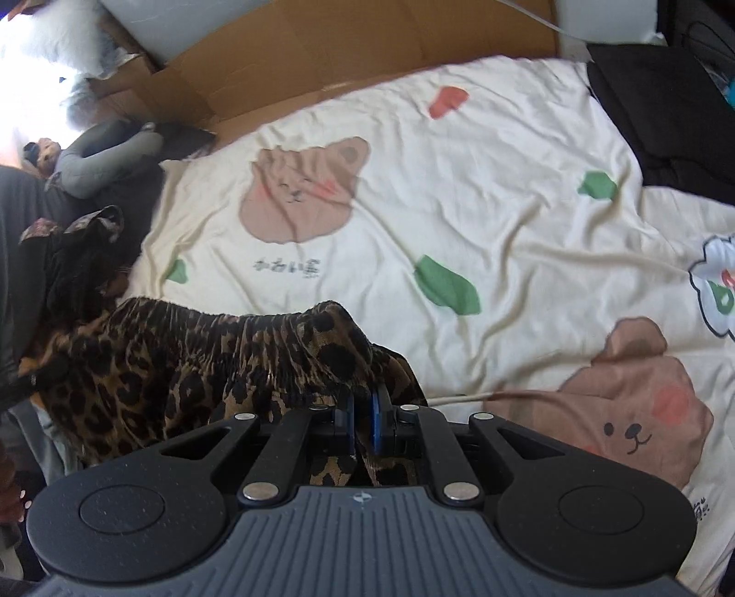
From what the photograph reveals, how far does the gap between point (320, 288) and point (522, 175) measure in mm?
254

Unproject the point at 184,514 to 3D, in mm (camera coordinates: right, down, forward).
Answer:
(-32, 36, 47)

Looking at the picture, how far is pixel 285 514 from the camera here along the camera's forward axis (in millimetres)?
51

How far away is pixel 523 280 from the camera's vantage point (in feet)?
0.94

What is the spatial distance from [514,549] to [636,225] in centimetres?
34.4

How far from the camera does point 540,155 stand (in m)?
0.32

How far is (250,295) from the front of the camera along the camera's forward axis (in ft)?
1.31

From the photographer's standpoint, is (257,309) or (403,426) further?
(257,309)

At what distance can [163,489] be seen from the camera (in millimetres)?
52

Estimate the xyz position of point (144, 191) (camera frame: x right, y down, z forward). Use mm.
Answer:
(-408, -223, 514)

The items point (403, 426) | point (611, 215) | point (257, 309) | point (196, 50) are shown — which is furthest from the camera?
point (196, 50)

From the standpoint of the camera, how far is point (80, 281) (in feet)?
1.36

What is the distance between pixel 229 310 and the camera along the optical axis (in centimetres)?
40.6

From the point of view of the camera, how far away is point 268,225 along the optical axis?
0.43 metres

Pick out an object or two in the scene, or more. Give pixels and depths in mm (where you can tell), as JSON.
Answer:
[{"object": "leopard-print garment", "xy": [184, 368]}, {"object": "bear-print sheet", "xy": [528, 221], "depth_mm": 303}, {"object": "cream bear-print blanket", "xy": [506, 221], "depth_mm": 313}]

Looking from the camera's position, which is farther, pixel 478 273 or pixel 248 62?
pixel 248 62

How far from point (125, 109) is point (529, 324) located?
93.8cm

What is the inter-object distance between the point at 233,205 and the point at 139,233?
0.708 feet
